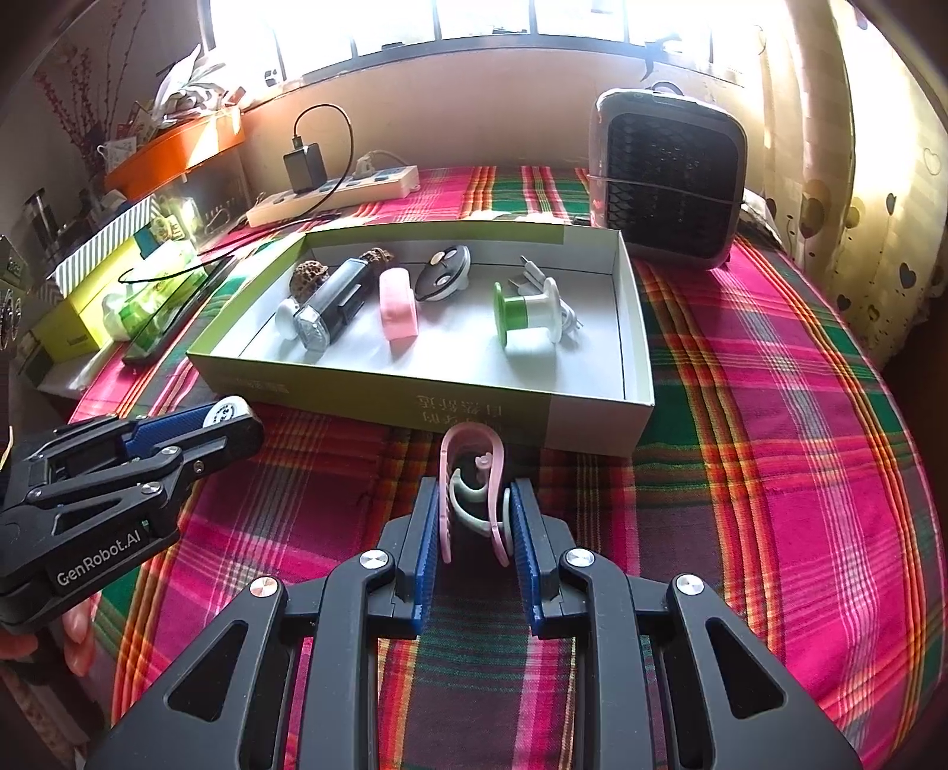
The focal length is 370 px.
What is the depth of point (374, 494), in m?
0.142
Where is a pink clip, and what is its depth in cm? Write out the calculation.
Pixel: (396, 298)
Endpoints: (379, 306), (415, 301)
Apparent size = sqrt((415 - 379)^2 + (306 - 301)^2) = 36 px
Physical size: about 2.0 cm
Distance from the camera = focal length * physical size / apparent size = 370 * 2.0 / 36 = 20.6 cm
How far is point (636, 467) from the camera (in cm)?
13.8
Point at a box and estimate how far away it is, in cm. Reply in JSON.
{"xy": [525, 391], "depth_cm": 12.3}
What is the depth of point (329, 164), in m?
0.494
